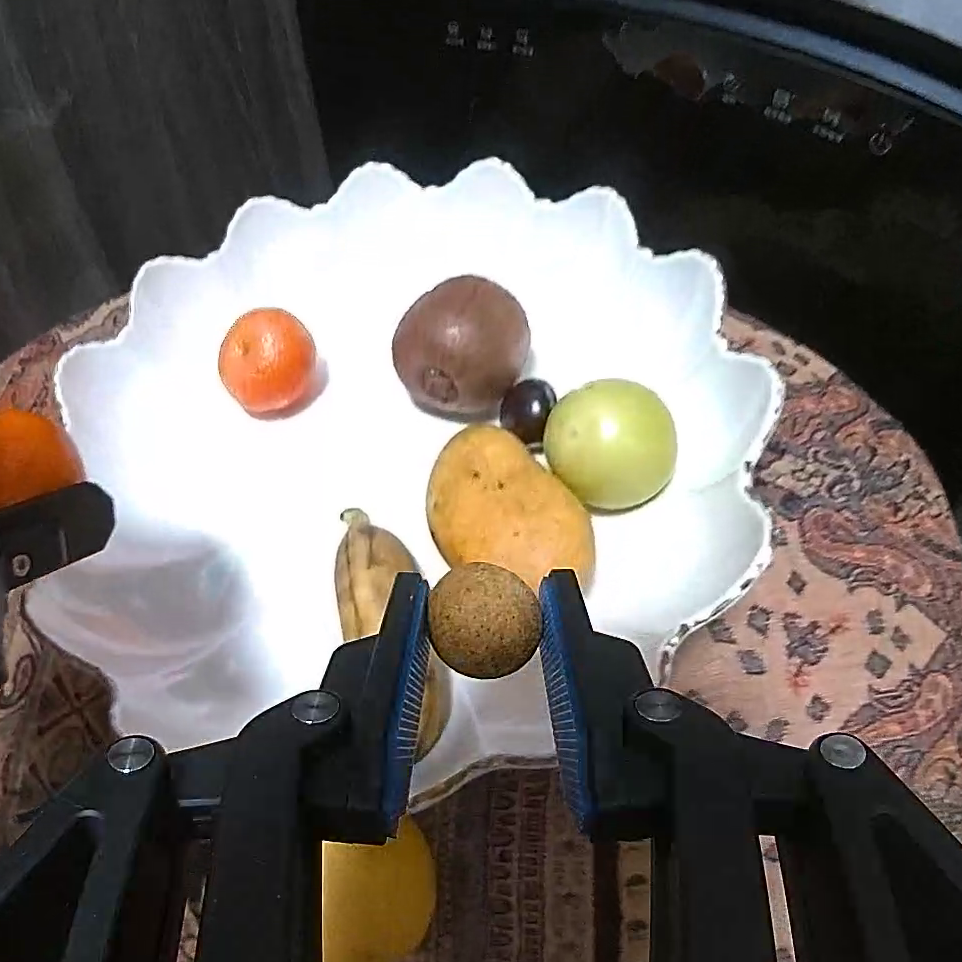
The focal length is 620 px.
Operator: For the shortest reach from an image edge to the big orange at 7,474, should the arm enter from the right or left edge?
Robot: left
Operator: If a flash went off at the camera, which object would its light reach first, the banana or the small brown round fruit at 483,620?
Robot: the small brown round fruit
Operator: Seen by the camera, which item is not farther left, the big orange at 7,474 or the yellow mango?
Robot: the yellow mango
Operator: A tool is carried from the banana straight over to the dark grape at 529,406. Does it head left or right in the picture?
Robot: right
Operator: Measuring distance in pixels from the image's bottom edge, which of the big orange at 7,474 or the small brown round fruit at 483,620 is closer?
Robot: the small brown round fruit
